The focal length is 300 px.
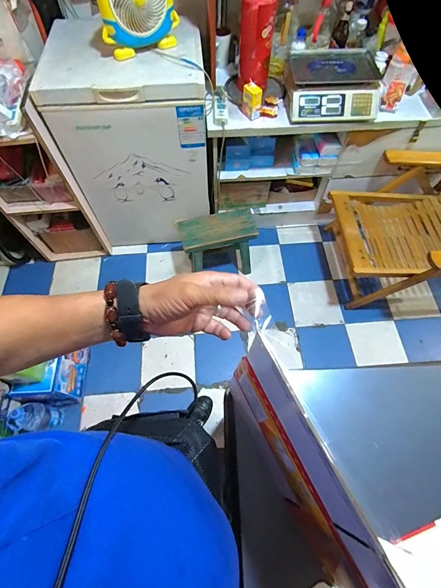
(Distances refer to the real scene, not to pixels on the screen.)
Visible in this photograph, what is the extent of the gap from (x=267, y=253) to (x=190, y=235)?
47.8 centimetres

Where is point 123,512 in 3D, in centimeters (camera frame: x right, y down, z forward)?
(-7.9, 17.8, 24.2)

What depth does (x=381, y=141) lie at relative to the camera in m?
1.268

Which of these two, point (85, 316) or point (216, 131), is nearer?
point (85, 316)

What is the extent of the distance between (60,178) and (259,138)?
2.791 feet

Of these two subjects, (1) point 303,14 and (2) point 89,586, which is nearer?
(2) point 89,586

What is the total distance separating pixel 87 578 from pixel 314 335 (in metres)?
1.370

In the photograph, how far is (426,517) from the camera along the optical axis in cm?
50.5

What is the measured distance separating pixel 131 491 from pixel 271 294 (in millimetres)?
1337

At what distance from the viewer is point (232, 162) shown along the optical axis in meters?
1.371

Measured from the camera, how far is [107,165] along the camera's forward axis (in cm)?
117.5

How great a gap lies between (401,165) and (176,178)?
39.13 inches

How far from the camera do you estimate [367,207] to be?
1526 millimetres

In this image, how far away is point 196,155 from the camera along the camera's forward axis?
1.175 metres

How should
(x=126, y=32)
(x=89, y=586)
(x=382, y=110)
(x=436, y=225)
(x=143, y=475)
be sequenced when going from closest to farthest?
1. (x=89, y=586)
2. (x=143, y=475)
3. (x=126, y=32)
4. (x=382, y=110)
5. (x=436, y=225)

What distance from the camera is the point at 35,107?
95.9 cm

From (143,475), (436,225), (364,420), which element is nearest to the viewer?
(143,475)

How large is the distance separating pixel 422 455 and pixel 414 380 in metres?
0.135

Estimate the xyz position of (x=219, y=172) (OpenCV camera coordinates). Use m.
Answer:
(-0.007, -0.564, 1.378)

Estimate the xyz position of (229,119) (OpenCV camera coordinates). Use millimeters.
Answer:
(37, -680, 1159)

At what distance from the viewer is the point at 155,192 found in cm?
131.9

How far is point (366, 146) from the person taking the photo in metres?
1.285

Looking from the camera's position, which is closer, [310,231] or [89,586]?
[89,586]
